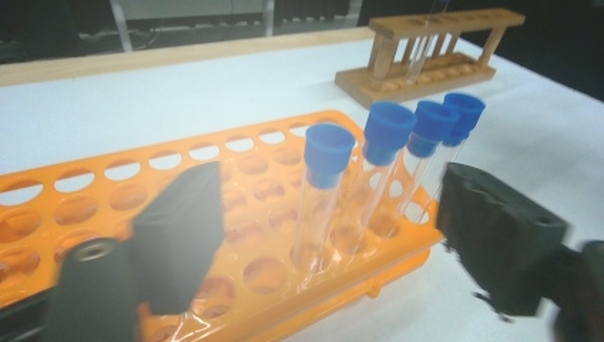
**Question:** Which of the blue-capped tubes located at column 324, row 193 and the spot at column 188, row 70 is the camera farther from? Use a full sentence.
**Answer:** Checking the blue-capped tubes located at column 324, row 193 against the spot at column 188, row 70, the farther from the camera turns out to be the spot at column 188, row 70.

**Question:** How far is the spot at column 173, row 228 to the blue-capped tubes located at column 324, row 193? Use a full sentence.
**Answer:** From the spot at column 173, row 228 to the blue-capped tubes located at column 324, row 193 it is 5.9 cm.

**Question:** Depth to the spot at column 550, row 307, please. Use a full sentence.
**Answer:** The spot at column 550, row 307 lies at roughly 19.2 cm from the camera.

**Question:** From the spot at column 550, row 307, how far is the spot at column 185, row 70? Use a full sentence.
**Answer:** The distance of the spot at column 550, row 307 from the spot at column 185, row 70 is about 39.2 cm.

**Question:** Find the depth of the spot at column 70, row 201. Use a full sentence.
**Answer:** The estimated depth of the spot at column 70, row 201 from the camera is 15.1 cm.

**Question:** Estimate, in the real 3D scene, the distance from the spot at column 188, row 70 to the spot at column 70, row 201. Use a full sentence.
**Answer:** The distance of the spot at column 188, row 70 from the spot at column 70, row 201 is about 24.9 cm.

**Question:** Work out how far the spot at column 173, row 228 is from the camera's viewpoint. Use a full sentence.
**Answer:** The spot at column 173, row 228 is at a depth of 6.5 cm.

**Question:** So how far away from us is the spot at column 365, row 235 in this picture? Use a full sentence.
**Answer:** The estimated depth of the spot at column 365, row 235 from the camera is 15.6 cm.

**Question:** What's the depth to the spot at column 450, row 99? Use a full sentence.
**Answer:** The spot at column 450, row 99 sits 13.1 cm from the camera.

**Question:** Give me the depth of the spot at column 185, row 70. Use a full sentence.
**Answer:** The distance between the lens and the spot at column 185, row 70 is 36.0 cm.

